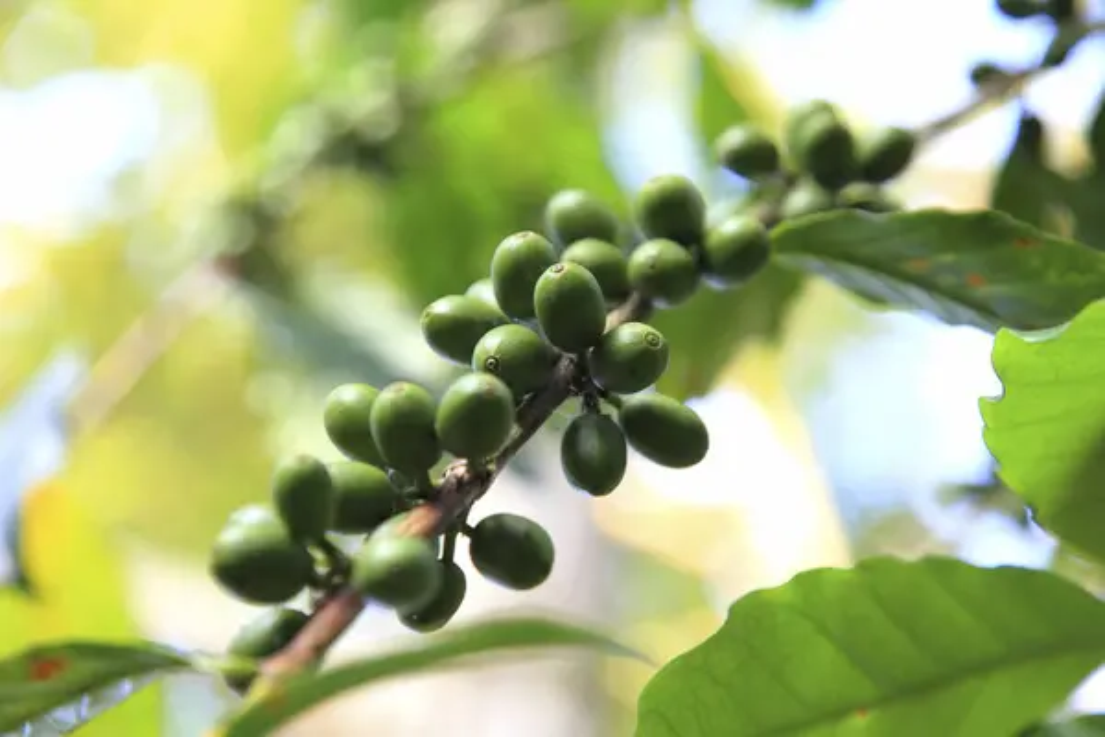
What's the depth of the green coffee cherry seen at (260, 557) in this frame (millimeters)? Just the number.
Answer: 261
Taking 600 millimetres as the threshold, is the thin twig seen at (437, 514) beyond it from the camera?
Answer: No
how far the cluster of green coffee berry seen at (487, 413) from pixel (860, 586)
In millimeters, please. Just the number.
Answer: 66
What's the 3D distance the thin twig seen at (437, 514) to pixel (965, 244) (millimeters)? Just the number.
Answer: 112
